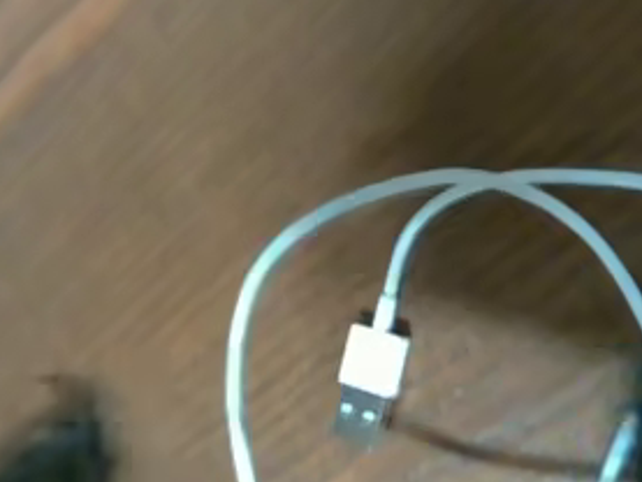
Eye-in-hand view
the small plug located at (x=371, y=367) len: 2.7 cm
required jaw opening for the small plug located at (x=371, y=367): 1.5 cm
